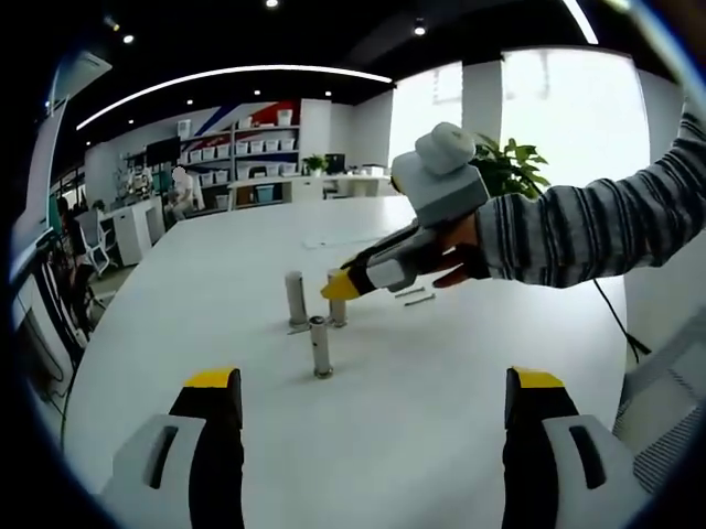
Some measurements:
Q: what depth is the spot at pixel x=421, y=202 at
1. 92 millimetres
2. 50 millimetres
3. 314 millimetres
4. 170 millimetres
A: 4. 170 millimetres
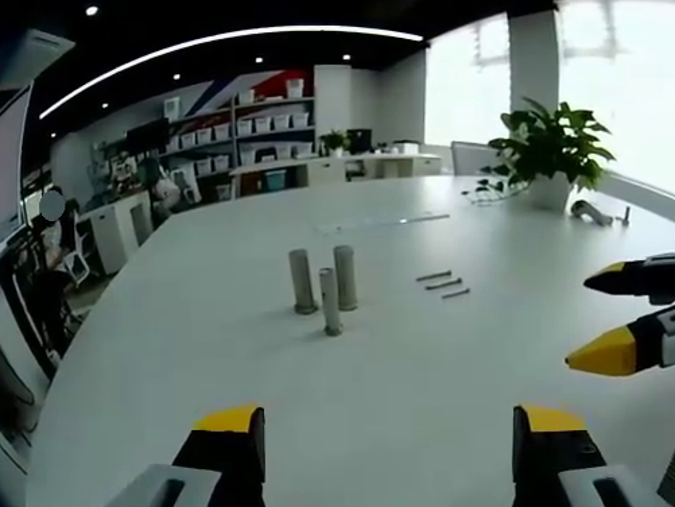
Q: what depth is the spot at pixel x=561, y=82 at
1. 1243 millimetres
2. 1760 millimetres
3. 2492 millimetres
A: 2. 1760 millimetres
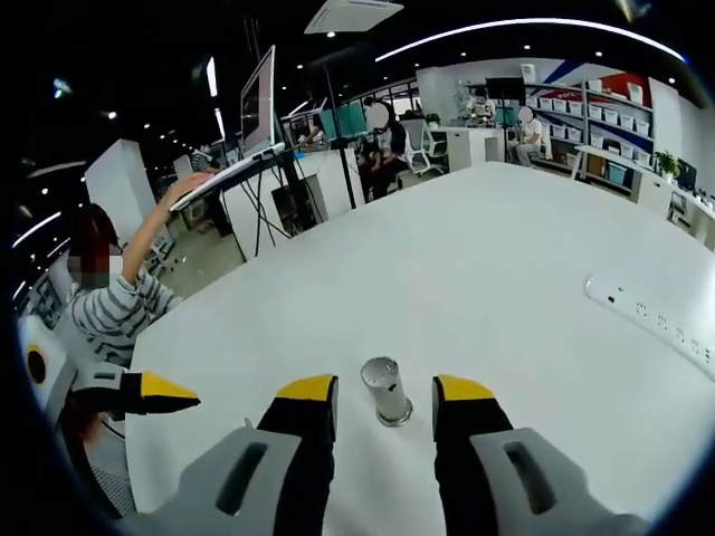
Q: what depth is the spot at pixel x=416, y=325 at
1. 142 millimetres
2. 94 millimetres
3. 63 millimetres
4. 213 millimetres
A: 4. 213 millimetres
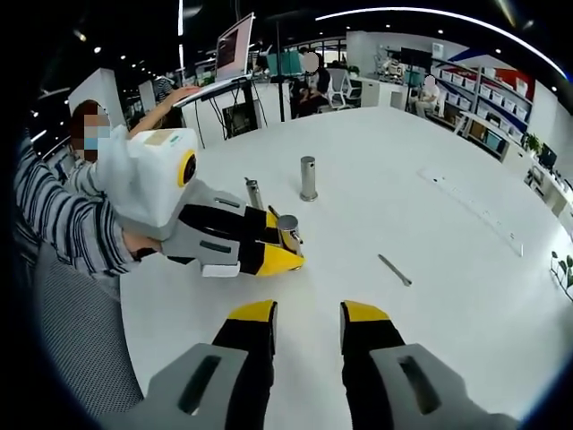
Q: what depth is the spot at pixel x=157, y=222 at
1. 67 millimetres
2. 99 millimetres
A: 2. 99 millimetres
